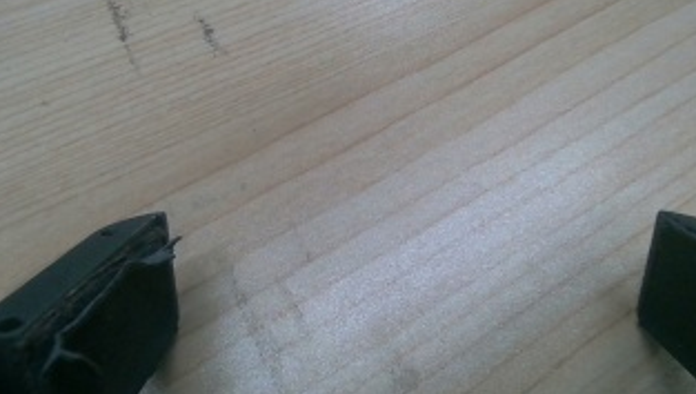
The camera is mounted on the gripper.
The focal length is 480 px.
From the camera, how far is point (588, 312)? No need to be exact. Write numbers in words.

Ten centimetres.

From the camera, how far is point (672, 132)? No need to be exact. Write numbers in words.

Twelve centimetres.

From the camera, how far is point (659, 50)? No need to be exact. Write numbers in words.

Thirteen centimetres.

From the camera, how far is point (83, 103)? No need to be exact. Write numbers in words.

Twelve centimetres.

From the camera, how far is point (508, 16)? No need to be exact. Write numbers in words.

Thirteen centimetres.

From the camera, how far is point (379, 375)? No need to be exact. Write numbers in words.

Nine centimetres.

